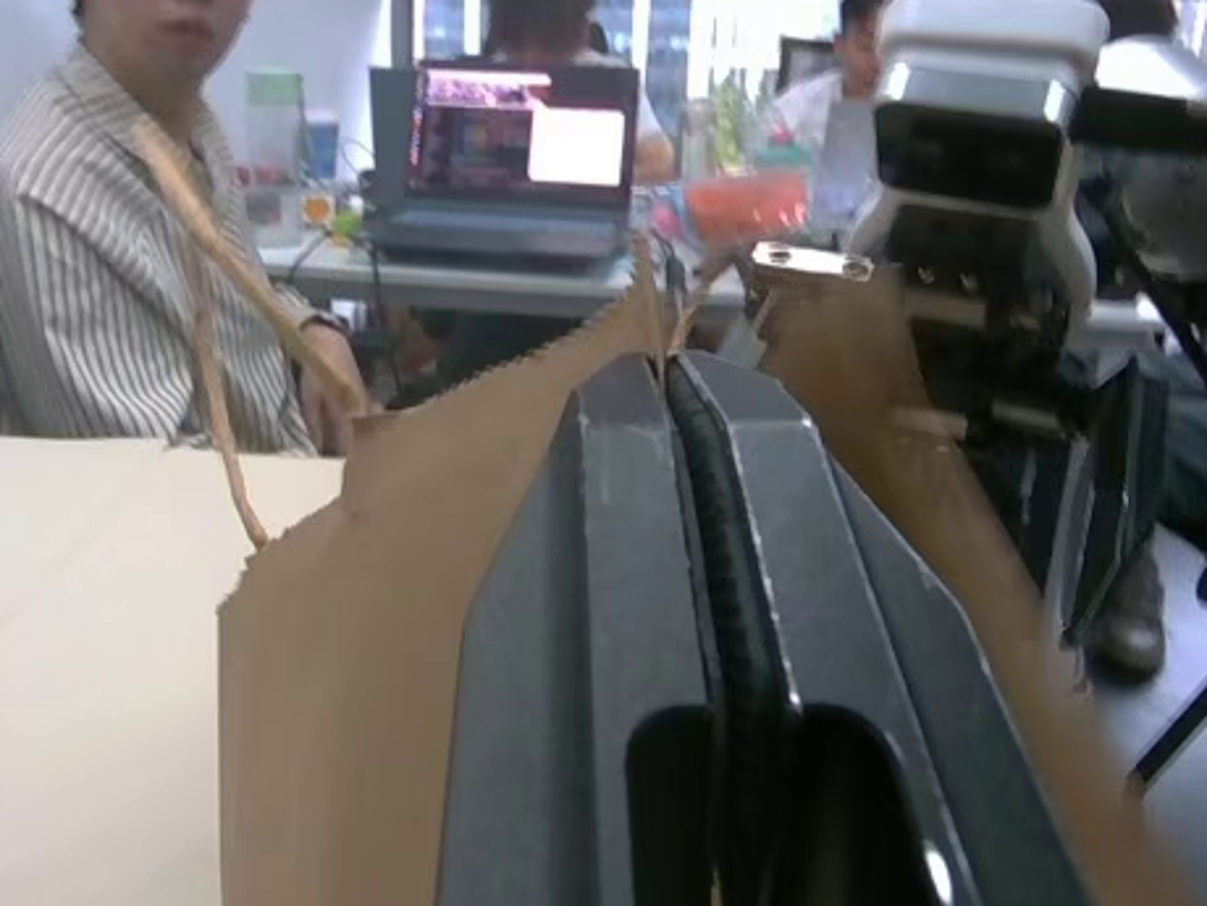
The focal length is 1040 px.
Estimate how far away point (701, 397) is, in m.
0.083
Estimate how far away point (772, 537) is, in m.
0.068
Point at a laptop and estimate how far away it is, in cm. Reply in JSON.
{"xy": [523, 153], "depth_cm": 135.1}
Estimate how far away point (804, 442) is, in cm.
7.7
